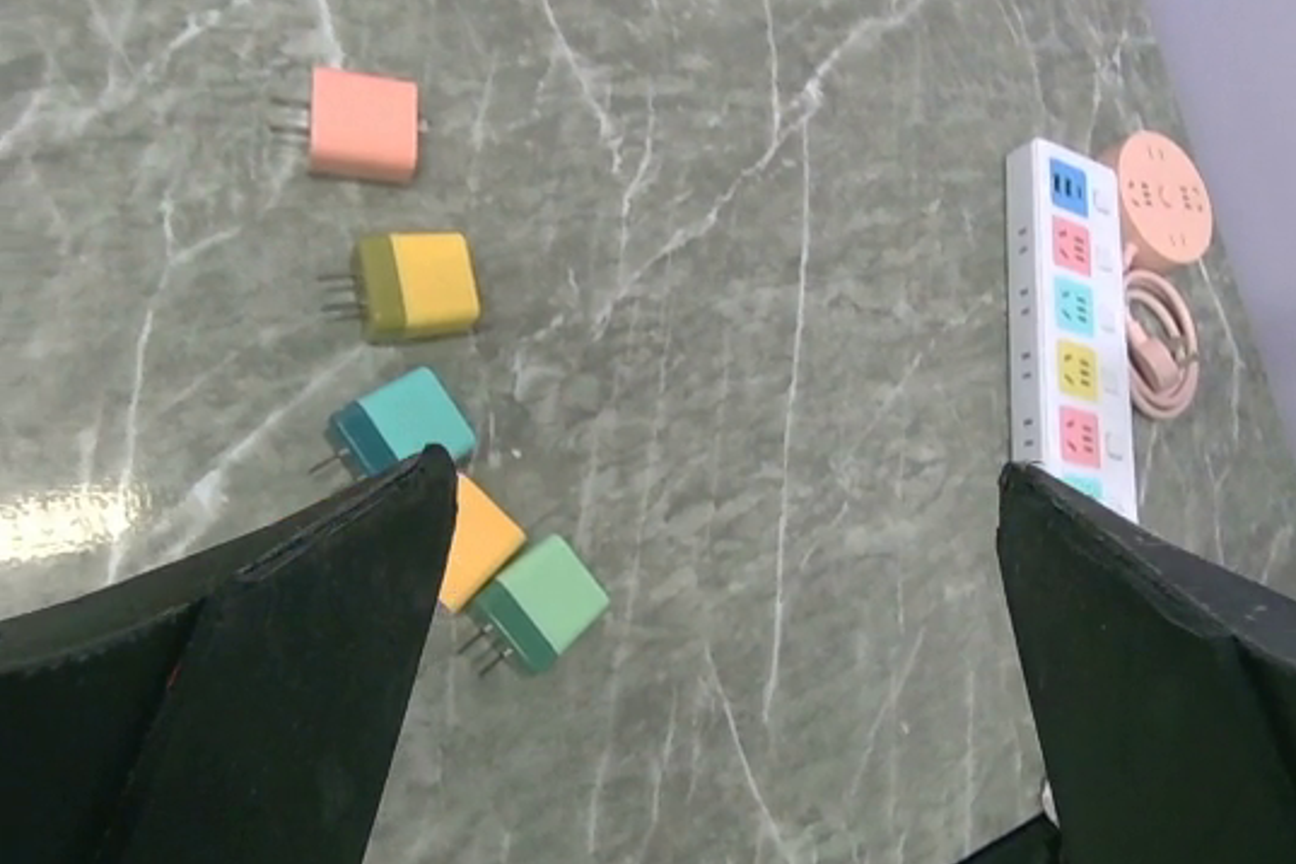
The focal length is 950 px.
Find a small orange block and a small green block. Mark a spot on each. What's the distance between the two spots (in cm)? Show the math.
Small orange block: at (365, 119), depth ≈ 39.4 cm
Small green block: at (541, 602), depth ≈ 38.5 cm
Difference in the image plane ≈ 21.4 cm
Depth difference = 39.4 − 38.5 = 0.9 cm
Total distance = √(difference in the image plane² + depth difference²) = √(21.4² + 0.9²) = 21.4 cm
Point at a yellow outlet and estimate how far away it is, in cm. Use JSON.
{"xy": [1080, 360], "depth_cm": 57.7}
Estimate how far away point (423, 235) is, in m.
0.398
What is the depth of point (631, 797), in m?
0.411
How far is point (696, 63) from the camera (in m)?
0.523
